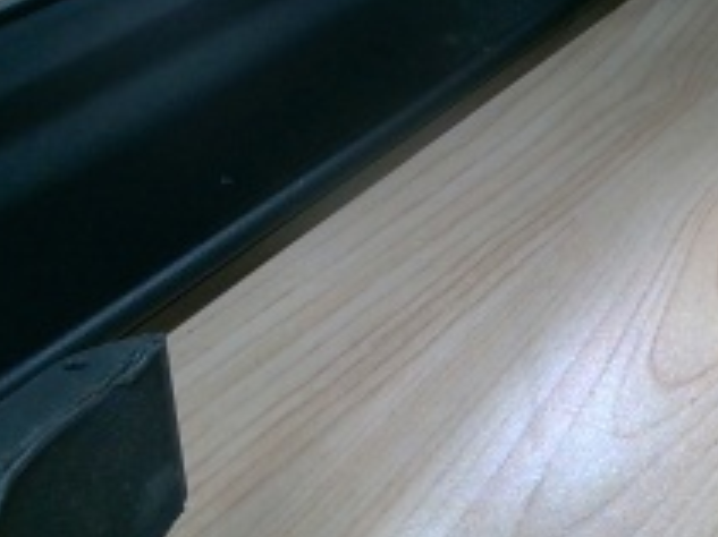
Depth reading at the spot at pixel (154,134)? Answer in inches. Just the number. 10.3
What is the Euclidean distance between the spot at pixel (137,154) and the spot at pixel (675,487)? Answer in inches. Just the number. 7.6
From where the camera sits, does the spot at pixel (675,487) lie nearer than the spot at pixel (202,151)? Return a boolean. true
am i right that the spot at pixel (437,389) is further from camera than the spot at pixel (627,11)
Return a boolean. false
